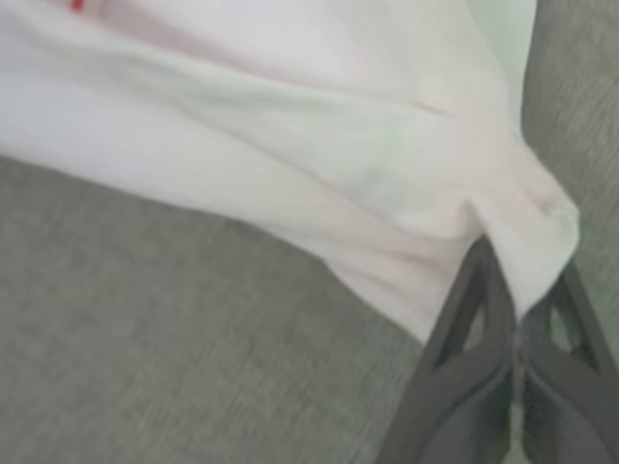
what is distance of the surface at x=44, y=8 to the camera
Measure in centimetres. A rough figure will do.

14

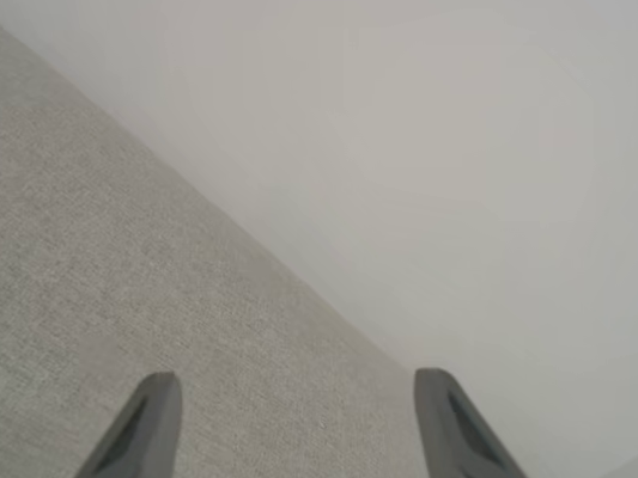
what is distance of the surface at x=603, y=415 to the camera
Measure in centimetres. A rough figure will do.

73

